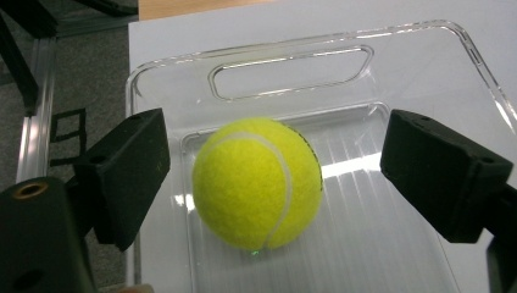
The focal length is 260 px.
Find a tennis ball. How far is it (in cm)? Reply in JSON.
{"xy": [257, 181], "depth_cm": 10.9}
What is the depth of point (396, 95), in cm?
19.4
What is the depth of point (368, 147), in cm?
18.1
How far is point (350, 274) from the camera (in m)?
0.15
